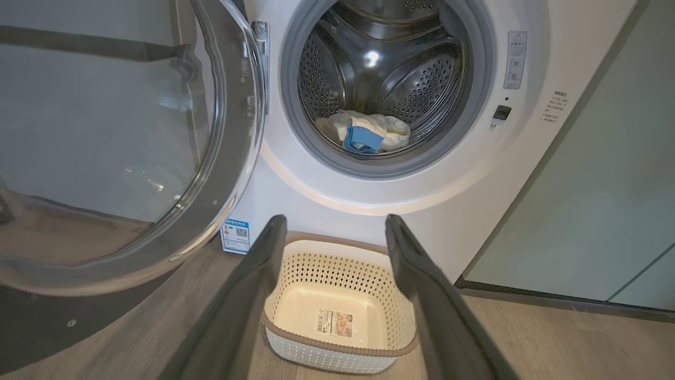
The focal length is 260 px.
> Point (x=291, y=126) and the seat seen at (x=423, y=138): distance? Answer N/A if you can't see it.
N/A
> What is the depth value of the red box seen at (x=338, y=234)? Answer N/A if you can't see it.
N/A
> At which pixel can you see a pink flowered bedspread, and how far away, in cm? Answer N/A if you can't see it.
N/A
> Find the distance between point (x=344, y=338) and the camera.
The camera is 55.2 cm from point (x=344, y=338).
> How much further from the lens than point (x=179, y=145) is point (x=515, y=109)?
Point (x=515, y=109) is 9.5 cm farther back.
> Find the cream basket and give the pixel. Answer N/A if you can't see it.
(x=338, y=358)
> Locate a white washing machine with one point. Answer N/A if you can't see it.
(x=448, y=200)
